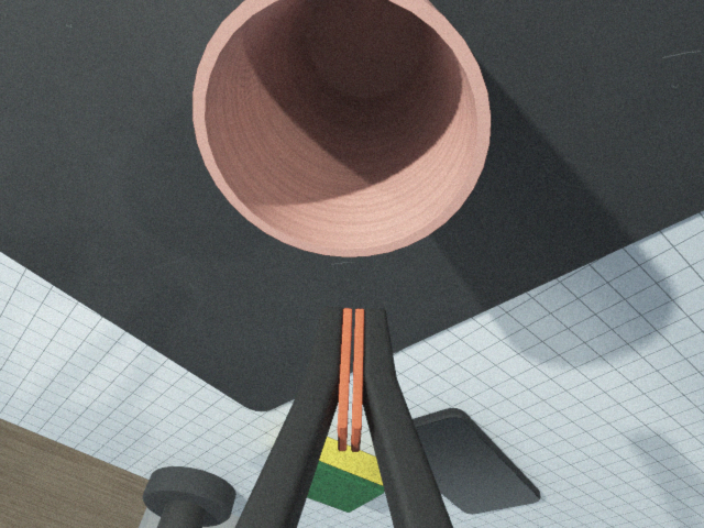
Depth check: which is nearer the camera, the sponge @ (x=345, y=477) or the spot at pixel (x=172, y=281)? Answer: Going with the spot at pixel (x=172, y=281).
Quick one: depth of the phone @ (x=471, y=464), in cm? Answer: 39.1 cm from the camera.
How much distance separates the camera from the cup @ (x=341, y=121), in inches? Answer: Somewhere near 7.4 in.
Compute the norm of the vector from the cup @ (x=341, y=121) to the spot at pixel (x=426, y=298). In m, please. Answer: I'd say 0.131 m.
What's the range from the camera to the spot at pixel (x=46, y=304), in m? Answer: About 0.321 m.
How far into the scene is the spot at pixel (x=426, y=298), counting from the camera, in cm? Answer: Somewhere near 28.1 cm.
